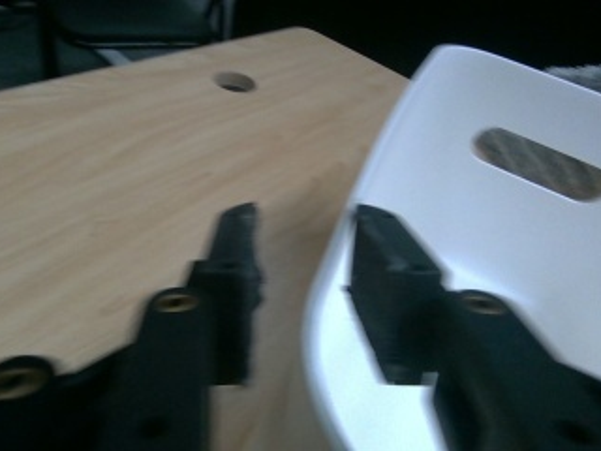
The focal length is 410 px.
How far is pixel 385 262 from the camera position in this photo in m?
0.081

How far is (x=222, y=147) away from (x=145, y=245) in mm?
135

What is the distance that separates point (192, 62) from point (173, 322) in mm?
468

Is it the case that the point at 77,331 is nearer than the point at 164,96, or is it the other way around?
the point at 77,331

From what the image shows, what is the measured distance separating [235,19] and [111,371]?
1327 mm

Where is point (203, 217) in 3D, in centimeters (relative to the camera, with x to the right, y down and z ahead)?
(-7.2, -0.6, 29.9)

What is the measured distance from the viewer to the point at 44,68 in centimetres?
92.0

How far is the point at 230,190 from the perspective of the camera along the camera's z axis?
0.327m

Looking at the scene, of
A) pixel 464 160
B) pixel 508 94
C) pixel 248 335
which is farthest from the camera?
pixel 464 160

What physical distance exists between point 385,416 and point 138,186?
9.02 inches

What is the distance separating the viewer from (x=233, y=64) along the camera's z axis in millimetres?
496

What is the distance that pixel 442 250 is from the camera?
298mm

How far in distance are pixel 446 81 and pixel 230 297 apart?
21.0 cm

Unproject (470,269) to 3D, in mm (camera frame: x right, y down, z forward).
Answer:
(120, 32, 301)

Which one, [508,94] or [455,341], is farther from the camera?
[508,94]

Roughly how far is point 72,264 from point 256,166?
17.4cm

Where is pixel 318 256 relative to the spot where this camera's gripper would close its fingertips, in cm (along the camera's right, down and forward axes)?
(1.2, 1.5, 18.7)

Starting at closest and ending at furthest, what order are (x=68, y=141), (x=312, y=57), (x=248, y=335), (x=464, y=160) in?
(x=248, y=335)
(x=464, y=160)
(x=68, y=141)
(x=312, y=57)

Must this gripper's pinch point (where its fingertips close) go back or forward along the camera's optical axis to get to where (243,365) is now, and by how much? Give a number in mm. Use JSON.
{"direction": "back", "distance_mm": 32}

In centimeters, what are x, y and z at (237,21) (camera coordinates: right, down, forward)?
(-19.0, -61.3, 121.1)

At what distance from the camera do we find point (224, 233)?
0.094 metres

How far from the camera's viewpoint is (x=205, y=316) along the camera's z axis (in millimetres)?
68

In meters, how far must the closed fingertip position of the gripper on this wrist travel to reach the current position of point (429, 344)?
0.045

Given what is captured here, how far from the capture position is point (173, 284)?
250mm

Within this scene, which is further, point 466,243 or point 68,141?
point 68,141

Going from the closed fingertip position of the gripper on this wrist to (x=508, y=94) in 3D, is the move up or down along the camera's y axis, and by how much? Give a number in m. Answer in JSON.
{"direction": "up", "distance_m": 0.082}

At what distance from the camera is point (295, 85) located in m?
0.495
